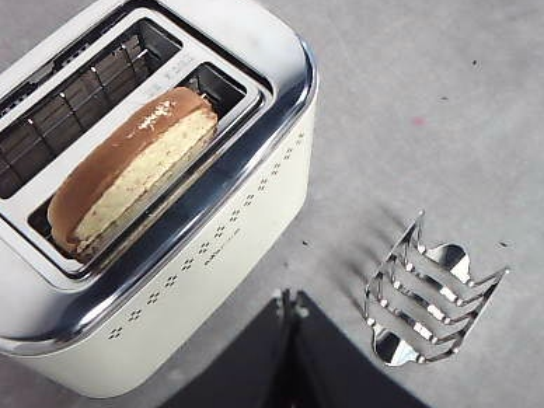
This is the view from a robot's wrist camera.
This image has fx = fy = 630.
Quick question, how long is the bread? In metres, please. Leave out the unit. 0.106
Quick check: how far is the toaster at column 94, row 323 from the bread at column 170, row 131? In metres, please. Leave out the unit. 0.105
